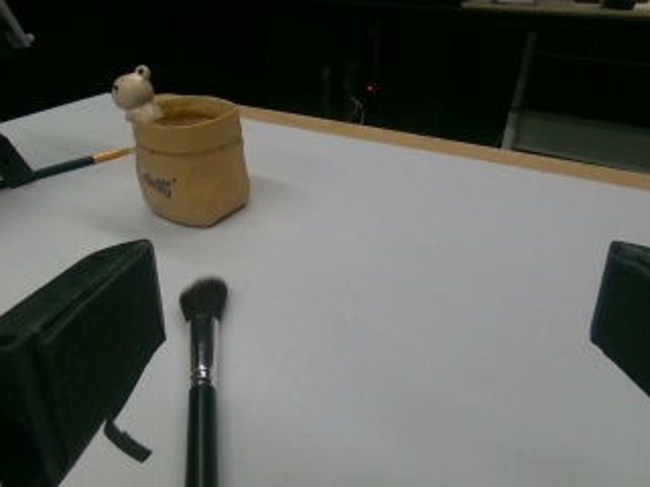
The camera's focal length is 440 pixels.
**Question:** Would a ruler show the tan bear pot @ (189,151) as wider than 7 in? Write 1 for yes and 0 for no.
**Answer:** 0

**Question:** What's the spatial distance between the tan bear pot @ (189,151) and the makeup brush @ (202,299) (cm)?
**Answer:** My estimate is 11.0 cm.

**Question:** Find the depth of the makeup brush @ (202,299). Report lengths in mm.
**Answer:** Its depth is about 237 mm.

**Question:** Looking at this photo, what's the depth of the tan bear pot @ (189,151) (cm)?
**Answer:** That's 29.3 cm.

